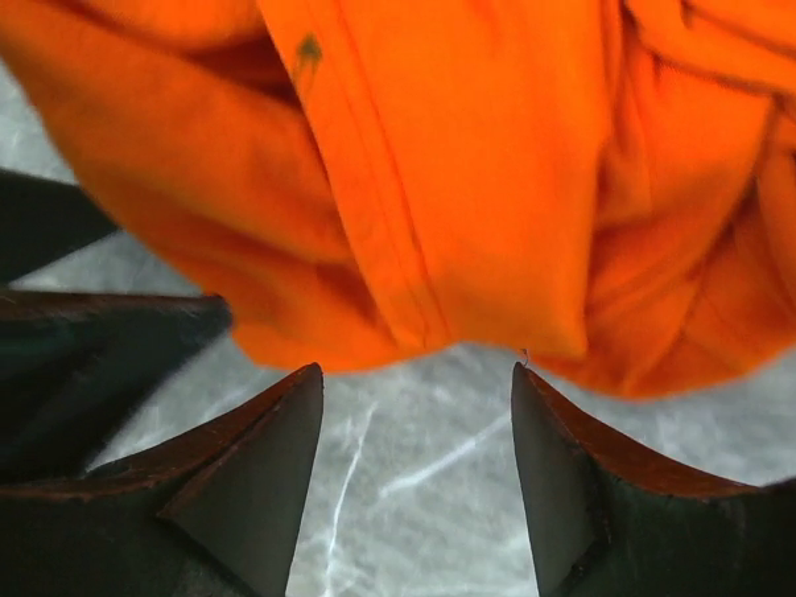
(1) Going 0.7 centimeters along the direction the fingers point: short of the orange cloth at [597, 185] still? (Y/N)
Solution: Y
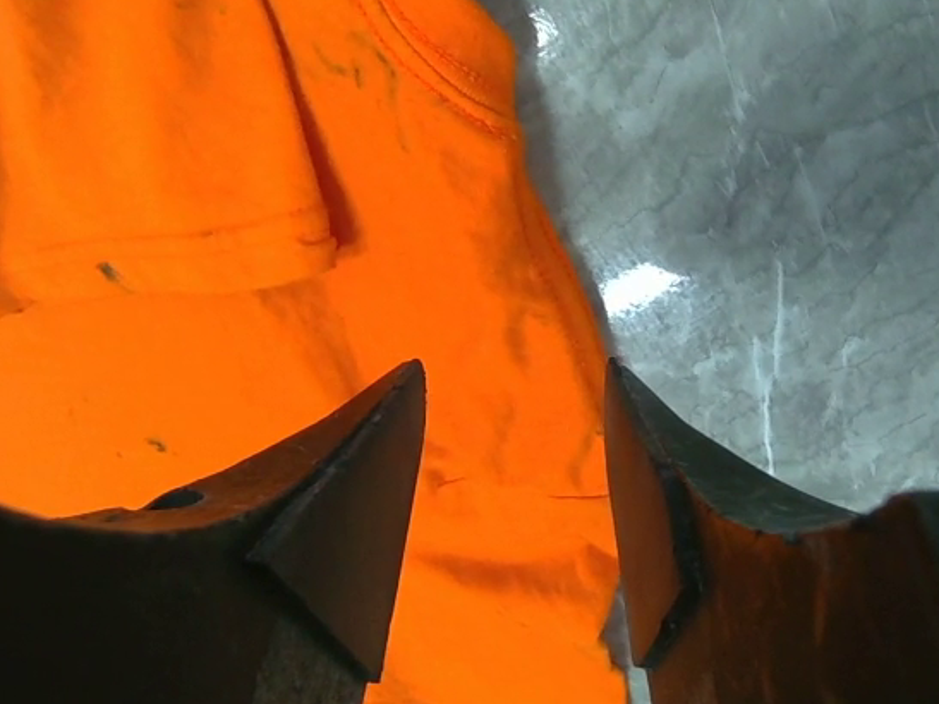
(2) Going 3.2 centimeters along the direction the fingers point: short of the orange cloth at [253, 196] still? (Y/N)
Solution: Y
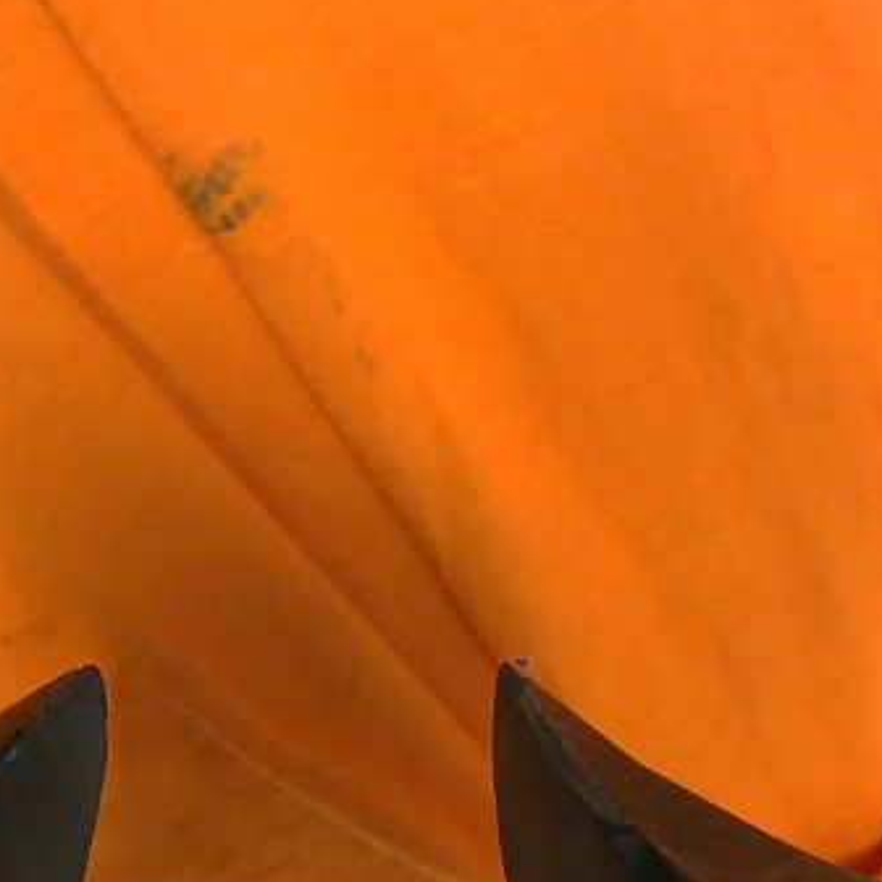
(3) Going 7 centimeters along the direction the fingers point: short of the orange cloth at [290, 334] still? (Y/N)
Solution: N
